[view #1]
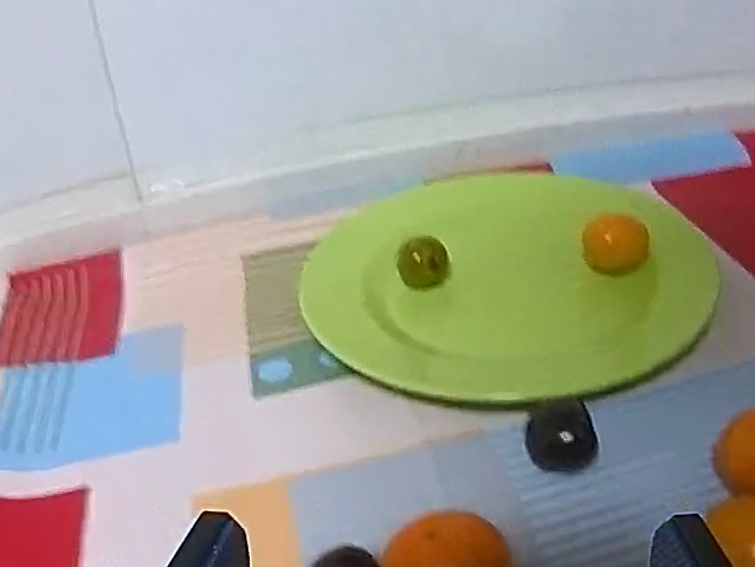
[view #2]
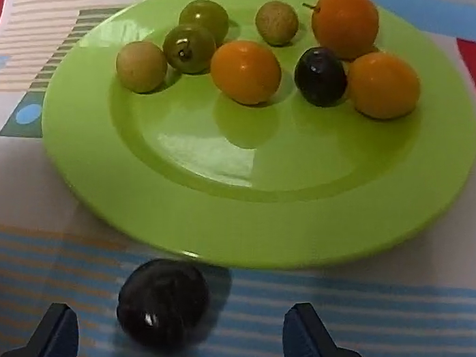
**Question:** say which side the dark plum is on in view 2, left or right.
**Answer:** Left.

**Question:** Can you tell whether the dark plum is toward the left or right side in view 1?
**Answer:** Right.

